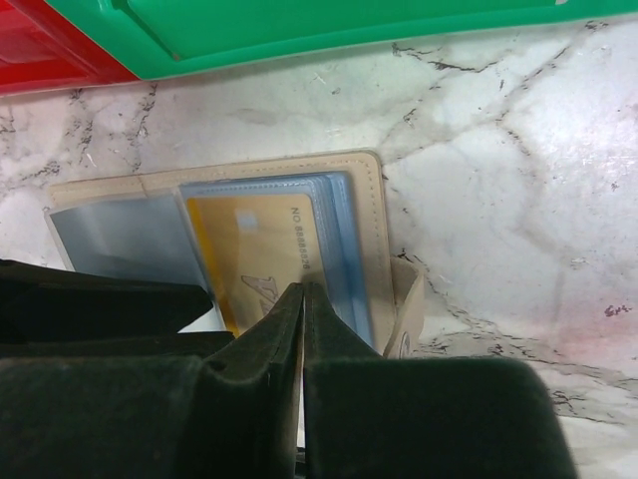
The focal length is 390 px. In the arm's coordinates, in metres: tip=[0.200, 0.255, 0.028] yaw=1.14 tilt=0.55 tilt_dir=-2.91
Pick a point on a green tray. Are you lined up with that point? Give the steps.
Green tray: pixel (160, 39)
Spot straight below the gripper: (320, 273)
Error right in the picture ≈ -0.024 m
Error up in the picture ≈ 0.087 m
Picture right, in the arm's axes = (cos(yaw), sin(yaw)) = (cos(1.14), sin(1.14)) = (0.418, 0.909)
Picture up, in the arm's axes = (-sin(yaw), cos(yaw)) = (-0.909, 0.418)
Move = error right × picture right + error up × picture up = -0.024 × (0.418, 0.909) + 0.087 × (-0.909, 0.418) = (-0.089, 0.015) m
New position = tip + move = (0.200, 0.255) + (-0.089, 0.015) = (0.111, 0.270) m
Length of the move = √((-0.089)² + 0.015²) = 0.090 m
Lined up (within 0.02 m)? 0.090 ≥ 0.02, so no
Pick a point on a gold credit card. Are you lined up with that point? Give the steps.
Gold credit card: pixel (257, 239)
Spot straight below the gripper: (320, 273)
Error right in the picture ≈ -0.022 m
Error up in the picture ≈ 0.016 m
Picture right, in the arm's axes = (cos(yaw), sin(yaw)) = (cos(1.14), sin(1.14)) = (0.418, 0.909)
Picture up, in the arm's axes = (-sin(yaw), cos(yaw)) = (-0.909, 0.418)
Move = error right × picture right + error up × picture up = -0.022 × (0.418, 0.909) + 0.016 × (-0.909, 0.418) = (-0.024, -0.013) m
New position = tip + move = (0.200, 0.255) + (-0.024, -0.013) = (0.176, 0.242) m
Length of the move = √((-0.024)² + (-0.013)²) = 0.027 m
Lined up (within 0.02 m)? 0.027 ≥ 0.02, so no
